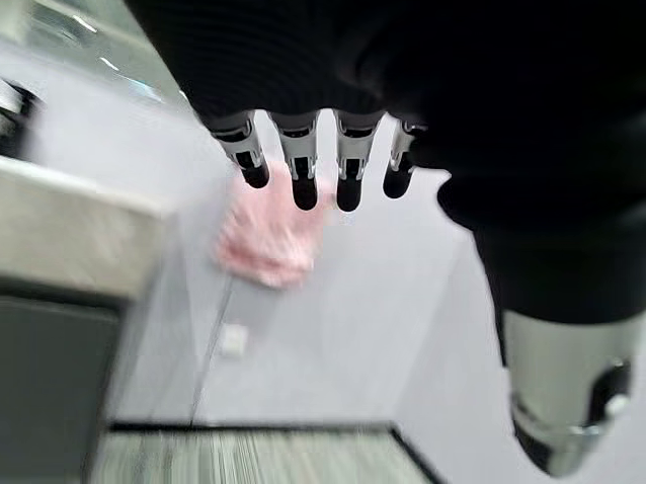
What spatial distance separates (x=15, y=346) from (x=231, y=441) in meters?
0.751

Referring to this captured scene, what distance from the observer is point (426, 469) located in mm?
1048

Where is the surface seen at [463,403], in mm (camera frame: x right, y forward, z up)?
(475, 1031, -547)

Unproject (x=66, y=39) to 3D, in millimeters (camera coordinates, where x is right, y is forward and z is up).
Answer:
(-598, 771, 471)

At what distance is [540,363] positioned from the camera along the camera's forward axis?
8.7 cm

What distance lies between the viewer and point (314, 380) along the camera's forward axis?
1058mm

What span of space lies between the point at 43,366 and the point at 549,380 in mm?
636

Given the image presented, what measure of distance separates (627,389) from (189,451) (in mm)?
1112

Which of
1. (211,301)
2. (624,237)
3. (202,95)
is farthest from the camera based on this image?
(211,301)

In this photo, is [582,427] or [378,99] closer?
[378,99]

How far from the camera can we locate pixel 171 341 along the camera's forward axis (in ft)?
3.029

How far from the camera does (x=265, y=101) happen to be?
3.21 inches

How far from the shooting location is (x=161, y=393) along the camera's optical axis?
3.047 feet

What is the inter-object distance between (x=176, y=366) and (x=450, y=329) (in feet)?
3.143

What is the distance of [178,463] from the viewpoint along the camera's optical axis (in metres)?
0.852

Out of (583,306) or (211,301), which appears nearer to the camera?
(583,306)

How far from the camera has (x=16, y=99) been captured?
736mm

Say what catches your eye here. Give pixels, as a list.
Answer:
- pink towel [265, 242]
- dark cabinet [59, 308]
